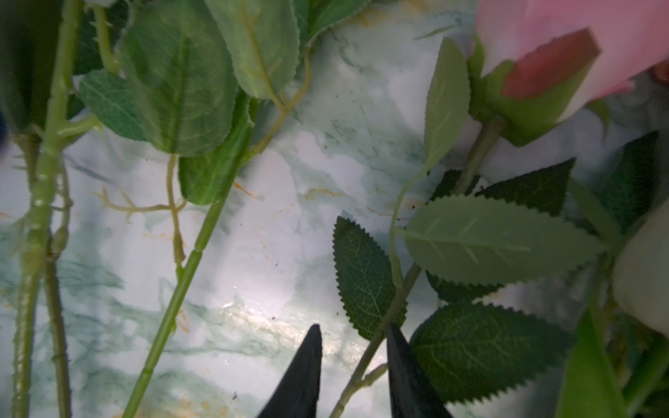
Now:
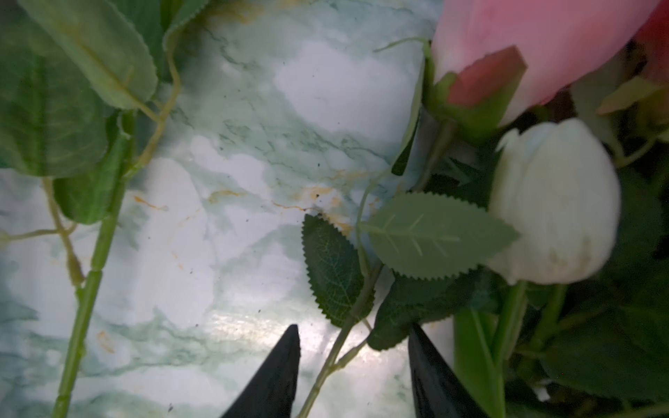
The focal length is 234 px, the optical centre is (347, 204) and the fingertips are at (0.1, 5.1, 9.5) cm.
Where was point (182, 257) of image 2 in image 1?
[269, 248]
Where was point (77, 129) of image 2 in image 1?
[206, 111]
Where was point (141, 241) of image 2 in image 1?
[233, 226]
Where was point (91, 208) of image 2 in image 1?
[206, 190]
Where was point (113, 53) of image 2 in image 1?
[271, 45]
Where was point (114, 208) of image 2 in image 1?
[225, 193]
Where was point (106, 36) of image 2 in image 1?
[274, 27]
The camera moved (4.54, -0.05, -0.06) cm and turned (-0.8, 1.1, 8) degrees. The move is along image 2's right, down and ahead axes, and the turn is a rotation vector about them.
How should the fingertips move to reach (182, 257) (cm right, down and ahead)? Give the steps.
In image 1: (269, 248)
Lens distortion: small
Corrected for the turn = (269, 248) rotated by (0.8, -1.1, -8) degrees = (271, 256)
Disparity in x = 271 − 182 = 89 px
Pixels from centre = 271 − 347 = -76 px
Depth = (focal length × move right − pixels from centre × move ahead) / disparity = (234 × 4.54 − (-76) × (-0.06)) / 89 = (1062.36 − 4.56) / 89 = 1057.8 / 89 = 11.9 cm
Right of the camera ≈ -8.4 cm
Down from the camera ≈ 2.5 cm
Offset = (right, down, depth) − fingertips = (-8.4, 2.5, 11.9) − (0.1, 5.1, 9.5) = (-8.5, -2.6, 2.4) cm
Would closing now pinch that exact spot? no
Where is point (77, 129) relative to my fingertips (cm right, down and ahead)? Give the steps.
In image 1: (206, 111)
Lens distortion: small
Corrected for the turn = (206, 111) rotated by (0.8, -1.1, -8) degrees = (187, 127)
Disparity in x = 187 − 77 = 110 px
Pixels from centre = 187 − 347 = -160 px
Depth = (focal length × move right − pixels from centre × move ahead) / disparity = (234 × 4.54 − (-160) × (-0.06)) / 110 = (1062.36 − 9.6) / 110 = 1052.76 / 110 = 9.6 cm
Right of the camera ≈ -11.1 cm
Down from the camera ≈ -2.9 cm
Offset = (right, down, depth) − fingertips = (-11.1, -2.9, 9.6) − (0.1, 5.1, 9.5) = (-11.2, -8.0, 0.1) cm
Would closing now pinch that exact spot? no
